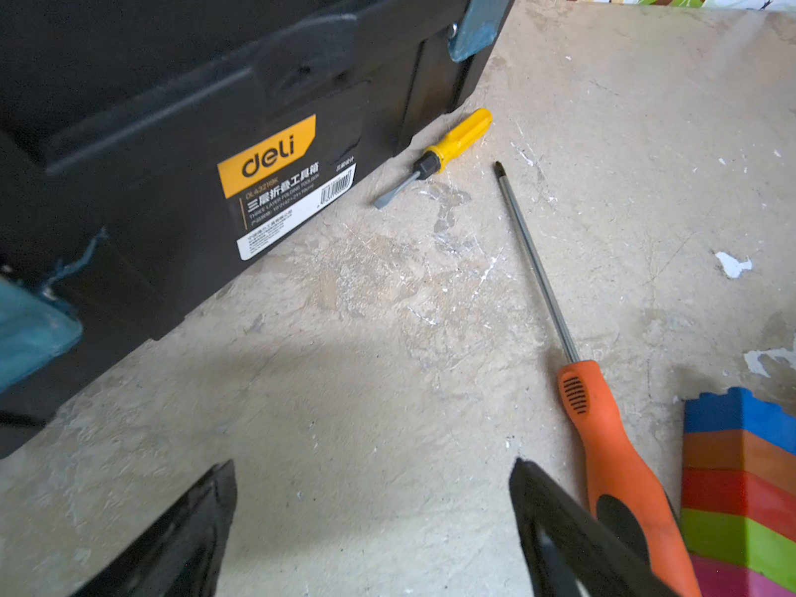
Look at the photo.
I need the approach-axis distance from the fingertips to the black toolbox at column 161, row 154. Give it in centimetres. 4.1 cm
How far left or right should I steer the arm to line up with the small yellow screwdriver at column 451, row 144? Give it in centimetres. right 5.3 cm
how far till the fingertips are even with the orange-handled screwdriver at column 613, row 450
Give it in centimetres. 5.0 cm
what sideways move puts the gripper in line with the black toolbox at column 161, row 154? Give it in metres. left 0.062 m
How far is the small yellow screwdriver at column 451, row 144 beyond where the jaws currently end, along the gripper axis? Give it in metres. 0.197 m
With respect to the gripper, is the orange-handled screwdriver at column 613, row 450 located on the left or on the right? right
